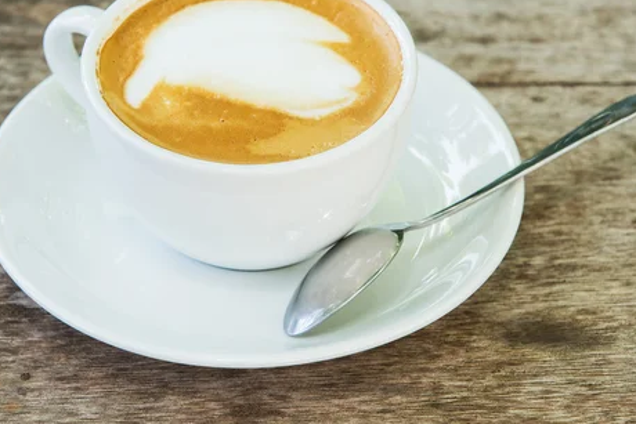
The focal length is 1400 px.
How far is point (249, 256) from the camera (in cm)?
36.9
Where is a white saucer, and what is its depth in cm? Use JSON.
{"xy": [241, 304], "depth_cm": 37.2}
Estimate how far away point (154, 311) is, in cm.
36.8
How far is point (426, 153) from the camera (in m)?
0.423
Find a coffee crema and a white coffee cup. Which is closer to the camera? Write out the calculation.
Coffee crema: at (249, 69), depth ≈ 38.5 cm
White coffee cup: at (224, 189), depth ≈ 35.0 cm
Compare the depths: 35.0 < 38.5
Answer: white coffee cup
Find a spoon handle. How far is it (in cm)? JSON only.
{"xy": [549, 152], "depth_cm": 39.1}
